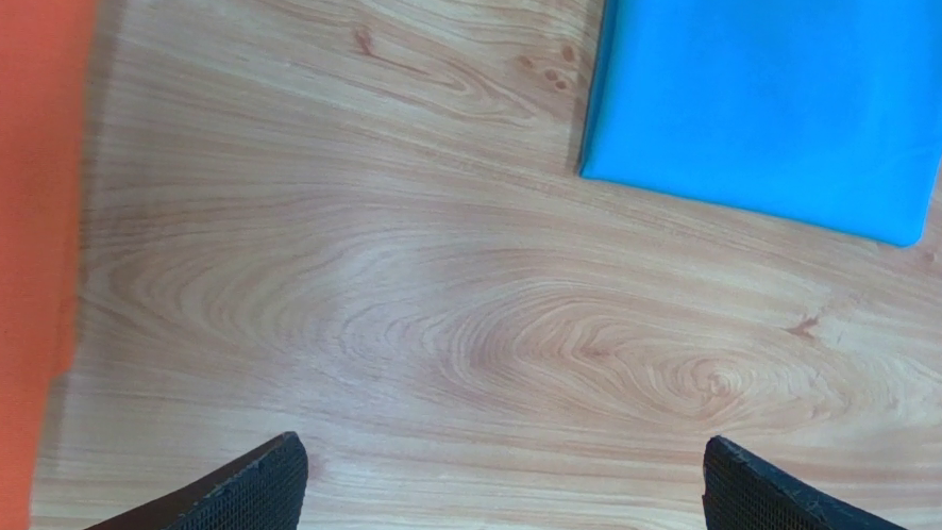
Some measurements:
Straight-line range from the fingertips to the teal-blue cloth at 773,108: 21.9 centimeters.
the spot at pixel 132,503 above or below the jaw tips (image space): Below.
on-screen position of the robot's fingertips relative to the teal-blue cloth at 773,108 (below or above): Below.
